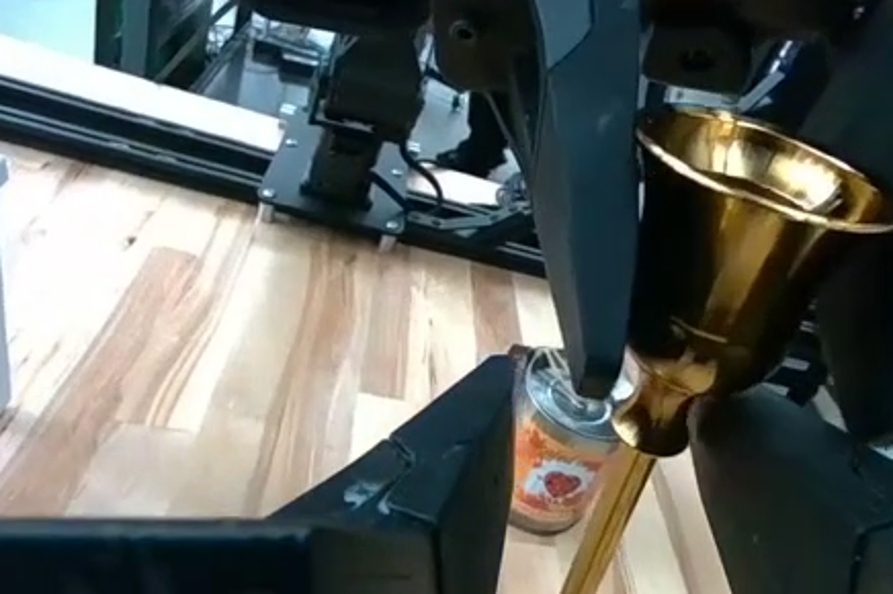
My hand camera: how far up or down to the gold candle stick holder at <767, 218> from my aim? 3.8 cm up.
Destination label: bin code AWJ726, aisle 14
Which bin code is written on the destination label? The bin code on the label is AWJ726.
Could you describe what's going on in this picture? Dark gripper fingers are around a shiny gold, cup-shaped object with a narrow stem. Behind it, a can with an orange label and a red heart design stands on a wooden surface. Black rails and other mechanical equipment run across the background.
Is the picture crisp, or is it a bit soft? A bit soft and slightly blurry
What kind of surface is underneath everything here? It is a wooden surface made of light and medium brown strips.
